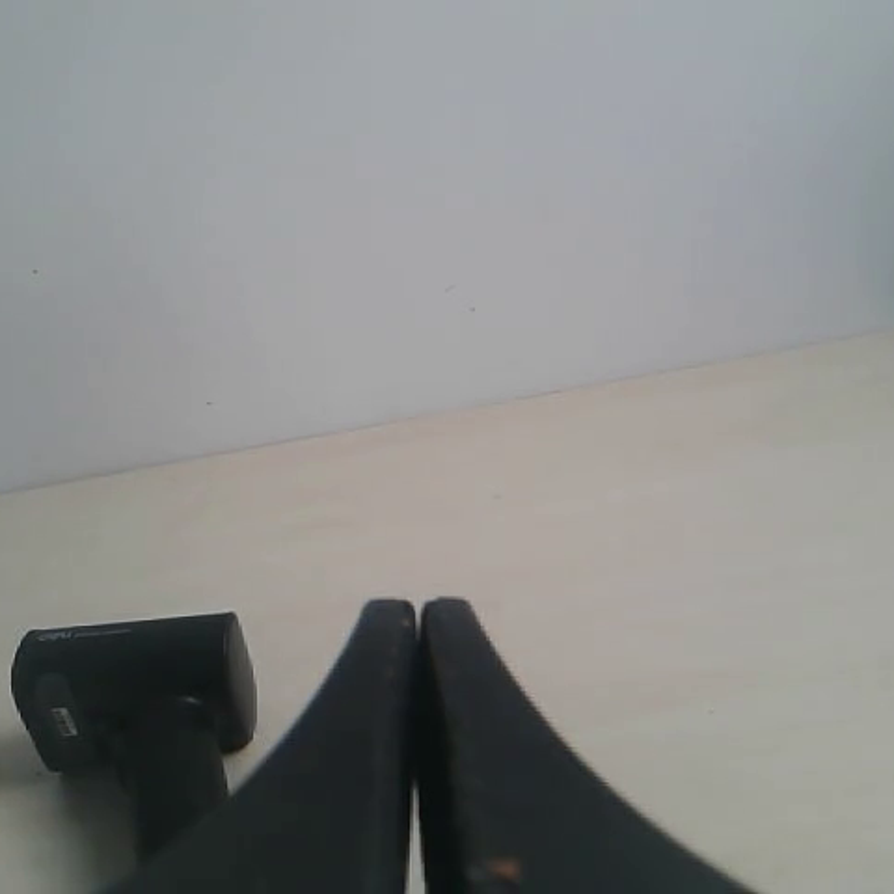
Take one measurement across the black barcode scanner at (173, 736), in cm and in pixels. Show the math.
True size ≈ 9.0 cm
Edge pixels: (37, 748), (254, 729)
Size in pixels = √((254 - 37)² + (748 - 729)²) = 218 px
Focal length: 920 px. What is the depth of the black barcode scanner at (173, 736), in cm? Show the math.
Distance from the camera = focal length × true size / size in pixels = 920 × 9.0 / 218 = 38.0 cm
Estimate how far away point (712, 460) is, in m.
0.56
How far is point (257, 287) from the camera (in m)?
0.62
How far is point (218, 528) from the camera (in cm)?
58.2
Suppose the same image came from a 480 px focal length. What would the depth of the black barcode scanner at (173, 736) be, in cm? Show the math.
Distance from the camera = focal length × true size / size in pixels = 480 × 9.0 / 218 = 19.8 cm
